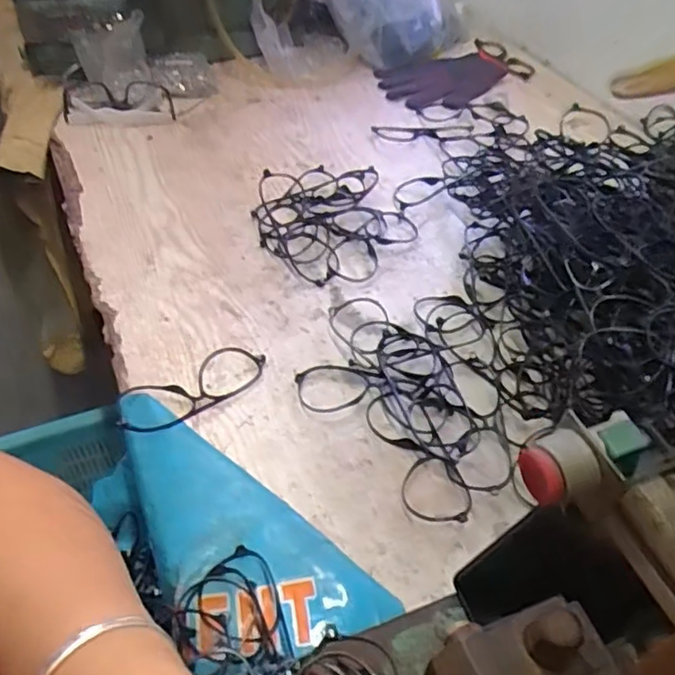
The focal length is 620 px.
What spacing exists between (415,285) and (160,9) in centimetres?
67.3

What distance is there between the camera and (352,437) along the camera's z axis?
0.57 metres

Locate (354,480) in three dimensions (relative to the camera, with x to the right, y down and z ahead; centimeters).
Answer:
(1.4, 12.2, 53.6)

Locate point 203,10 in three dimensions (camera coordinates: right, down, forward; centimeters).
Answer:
(-21.6, -52.6, 99.6)

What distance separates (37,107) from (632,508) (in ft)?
2.91

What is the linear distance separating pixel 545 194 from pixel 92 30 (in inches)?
26.57

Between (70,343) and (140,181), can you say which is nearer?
(140,181)

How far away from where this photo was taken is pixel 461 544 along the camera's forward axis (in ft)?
1.68

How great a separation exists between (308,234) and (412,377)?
0.23 meters

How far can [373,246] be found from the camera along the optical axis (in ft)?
2.44

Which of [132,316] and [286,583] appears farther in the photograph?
[132,316]

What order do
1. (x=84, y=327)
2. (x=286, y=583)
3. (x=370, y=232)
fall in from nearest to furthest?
(x=286, y=583) → (x=370, y=232) → (x=84, y=327)

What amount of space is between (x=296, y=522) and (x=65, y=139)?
2.061ft

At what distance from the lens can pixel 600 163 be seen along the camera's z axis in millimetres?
701

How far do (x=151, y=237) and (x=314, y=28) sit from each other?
21.92 inches

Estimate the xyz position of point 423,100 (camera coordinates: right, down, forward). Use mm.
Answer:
(140, -384, 1008)

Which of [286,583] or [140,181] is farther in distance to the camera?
[140,181]

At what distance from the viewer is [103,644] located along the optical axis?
246mm

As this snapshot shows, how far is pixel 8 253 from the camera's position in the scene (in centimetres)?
99.0

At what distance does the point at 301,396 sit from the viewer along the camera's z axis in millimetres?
594

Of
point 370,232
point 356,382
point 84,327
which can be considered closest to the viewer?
point 356,382

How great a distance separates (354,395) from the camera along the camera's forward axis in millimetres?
596

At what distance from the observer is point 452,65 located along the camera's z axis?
110.2 centimetres
